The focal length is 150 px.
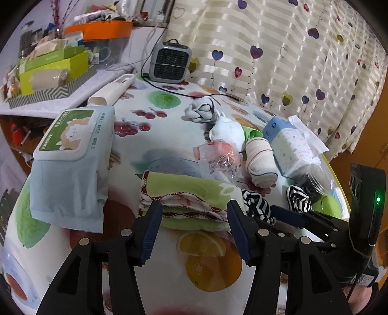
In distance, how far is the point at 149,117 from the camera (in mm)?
266

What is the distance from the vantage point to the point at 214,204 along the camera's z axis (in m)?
0.142

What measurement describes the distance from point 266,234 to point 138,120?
258 millimetres

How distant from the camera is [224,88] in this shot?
578 millimetres

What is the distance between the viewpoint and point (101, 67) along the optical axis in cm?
41.6

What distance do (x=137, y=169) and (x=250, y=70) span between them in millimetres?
653

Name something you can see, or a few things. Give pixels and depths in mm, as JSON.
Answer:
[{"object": "white sock ball", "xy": [226, 133], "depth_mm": 237}, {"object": "grey heater", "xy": [169, 61], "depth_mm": 360}, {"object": "folded green towel", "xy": [184, 194], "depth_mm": 131}, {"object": "crinkled plastic bag", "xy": [218, 157], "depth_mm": 208}, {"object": "fruit-print table", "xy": [136, 116], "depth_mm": 257}, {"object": "tissue pack", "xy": [291, 147], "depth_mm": 243}]

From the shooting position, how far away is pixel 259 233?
0.073 meters

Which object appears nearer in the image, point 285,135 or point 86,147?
point 86,147

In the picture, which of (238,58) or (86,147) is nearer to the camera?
(86,147)

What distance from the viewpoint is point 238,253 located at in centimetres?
14.5

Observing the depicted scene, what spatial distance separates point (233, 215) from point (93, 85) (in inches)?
18.76

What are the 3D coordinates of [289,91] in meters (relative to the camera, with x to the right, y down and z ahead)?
(0.485, -0.369, 0.579)

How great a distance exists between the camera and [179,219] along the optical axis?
0.430ft

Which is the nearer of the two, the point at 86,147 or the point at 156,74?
the point at 86,147

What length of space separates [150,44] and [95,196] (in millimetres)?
654

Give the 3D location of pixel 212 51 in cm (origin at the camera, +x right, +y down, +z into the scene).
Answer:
(7.2, -43.9, 46.0)

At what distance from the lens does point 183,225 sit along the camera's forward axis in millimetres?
137
